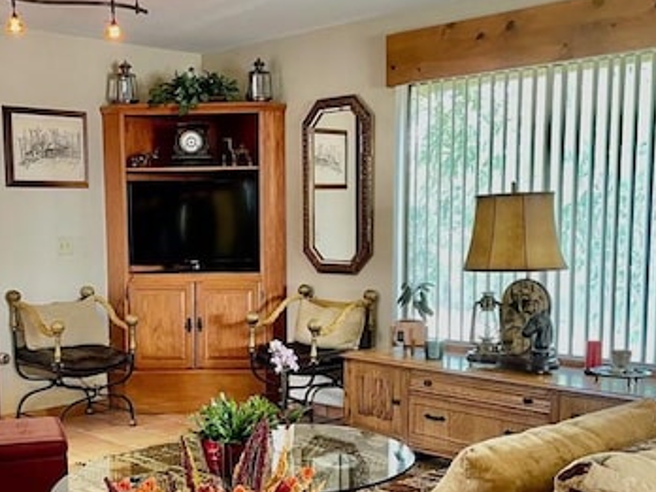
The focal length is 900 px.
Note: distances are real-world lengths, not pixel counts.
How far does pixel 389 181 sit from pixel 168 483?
4271mm

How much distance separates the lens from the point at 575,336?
15.8 feet

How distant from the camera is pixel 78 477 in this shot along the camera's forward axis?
3051 millimetres

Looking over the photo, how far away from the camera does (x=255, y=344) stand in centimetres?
593

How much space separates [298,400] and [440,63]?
2.26 meters

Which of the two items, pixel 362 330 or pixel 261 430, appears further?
pixel 362 330

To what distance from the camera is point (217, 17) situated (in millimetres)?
5483

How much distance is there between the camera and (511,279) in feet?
16.7

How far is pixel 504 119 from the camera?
509 cm

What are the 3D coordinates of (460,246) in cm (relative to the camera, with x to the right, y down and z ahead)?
(76, 1, 530)

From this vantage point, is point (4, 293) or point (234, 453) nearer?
point (234, 453)

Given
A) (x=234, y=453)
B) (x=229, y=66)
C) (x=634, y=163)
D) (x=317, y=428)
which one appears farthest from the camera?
(x=229, y=66)

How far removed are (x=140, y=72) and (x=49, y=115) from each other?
31.3 inches

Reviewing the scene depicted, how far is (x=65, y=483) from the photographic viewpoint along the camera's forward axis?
2.98 metres

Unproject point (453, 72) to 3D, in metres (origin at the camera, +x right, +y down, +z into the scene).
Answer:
(0.68, -0.95, 5.17)

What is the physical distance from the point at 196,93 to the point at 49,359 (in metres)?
2.01

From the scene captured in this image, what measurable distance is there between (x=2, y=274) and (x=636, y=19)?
3.87 metres

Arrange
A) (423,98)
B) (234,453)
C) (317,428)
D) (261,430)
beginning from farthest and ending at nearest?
(423,98), (317,428), (234,453), (261,430)

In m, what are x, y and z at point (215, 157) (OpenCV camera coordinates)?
(-0.79, -0.62, 6.32)

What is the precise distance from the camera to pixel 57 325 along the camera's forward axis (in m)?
5.31

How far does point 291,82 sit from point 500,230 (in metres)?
2.33

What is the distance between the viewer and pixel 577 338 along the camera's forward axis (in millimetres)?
4827

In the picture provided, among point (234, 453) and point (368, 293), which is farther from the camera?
point (368, 293)
